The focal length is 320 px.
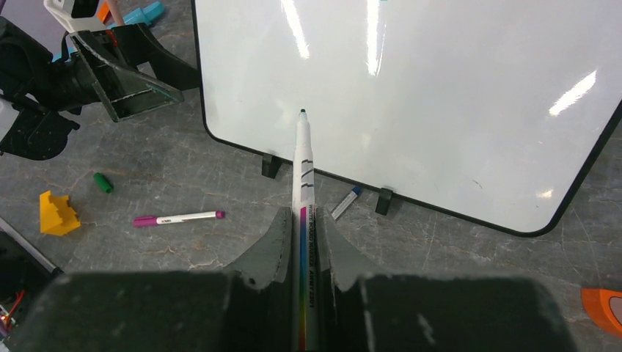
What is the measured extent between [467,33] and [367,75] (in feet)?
0.30

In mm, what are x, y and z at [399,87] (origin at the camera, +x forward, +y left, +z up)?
(298, -85, 84)

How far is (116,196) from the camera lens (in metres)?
0.48

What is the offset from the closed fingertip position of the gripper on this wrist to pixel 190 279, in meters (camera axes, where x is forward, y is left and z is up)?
(-0.116, 0.012, 0.006)

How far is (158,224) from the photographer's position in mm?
440

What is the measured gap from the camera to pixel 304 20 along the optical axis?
313 mm

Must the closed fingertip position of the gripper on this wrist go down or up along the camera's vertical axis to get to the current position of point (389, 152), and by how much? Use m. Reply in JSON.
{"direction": "up", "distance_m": 0.043}

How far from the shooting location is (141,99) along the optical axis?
373 mm

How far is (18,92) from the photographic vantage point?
0.37 m

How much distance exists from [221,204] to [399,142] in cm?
24.8

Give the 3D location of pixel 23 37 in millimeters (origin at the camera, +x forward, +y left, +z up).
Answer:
(359, 327, 159)

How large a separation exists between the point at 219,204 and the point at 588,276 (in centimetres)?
41.5

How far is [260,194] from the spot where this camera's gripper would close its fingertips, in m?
0.28

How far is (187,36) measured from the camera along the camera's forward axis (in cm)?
56.0

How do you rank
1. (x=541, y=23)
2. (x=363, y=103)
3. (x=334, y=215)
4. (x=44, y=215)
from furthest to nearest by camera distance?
(x=44, y=215) > (x=334, y=215) > (x=363, y=103) > (x=541, y=23)

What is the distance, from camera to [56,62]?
1.315 ft

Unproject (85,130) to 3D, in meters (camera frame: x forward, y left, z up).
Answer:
(0.552, 0.394, 0.083)

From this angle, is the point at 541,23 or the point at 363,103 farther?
the point at 363,103

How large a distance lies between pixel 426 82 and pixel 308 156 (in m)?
0.18

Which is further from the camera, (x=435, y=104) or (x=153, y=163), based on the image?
(x=153, y=163)

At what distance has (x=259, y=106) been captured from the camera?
1.256 feet

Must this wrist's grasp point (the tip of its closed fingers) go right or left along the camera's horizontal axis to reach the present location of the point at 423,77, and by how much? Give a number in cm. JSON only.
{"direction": "right", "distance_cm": 10.4}

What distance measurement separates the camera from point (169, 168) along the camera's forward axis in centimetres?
47.6

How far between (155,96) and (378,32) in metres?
0.26

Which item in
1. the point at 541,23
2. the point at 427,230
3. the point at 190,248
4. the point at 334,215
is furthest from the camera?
the point at 190,248

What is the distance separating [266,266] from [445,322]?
0.182 feet

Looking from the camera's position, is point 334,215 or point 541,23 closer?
point 541,23
